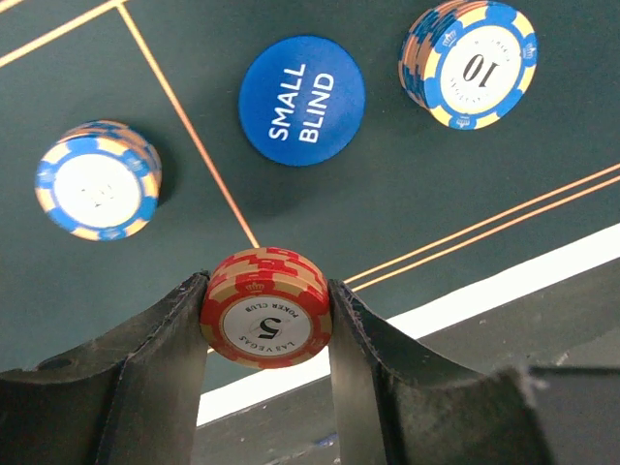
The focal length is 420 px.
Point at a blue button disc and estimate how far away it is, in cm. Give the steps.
Pixel: (303, 84)
Endpoints: (302, 36), (302, 166)
Size in the image = 166 - 36 = 130 px
Actual size ≈ 4.8 cm
Depth = focal length × actual size / size in the image = 420 × 4.8 / 130 = 15.5 cm
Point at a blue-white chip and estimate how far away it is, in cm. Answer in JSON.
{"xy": [98, 189], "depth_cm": 14.6}
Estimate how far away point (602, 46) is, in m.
0.169
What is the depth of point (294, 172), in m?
0.179
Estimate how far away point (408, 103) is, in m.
0.170
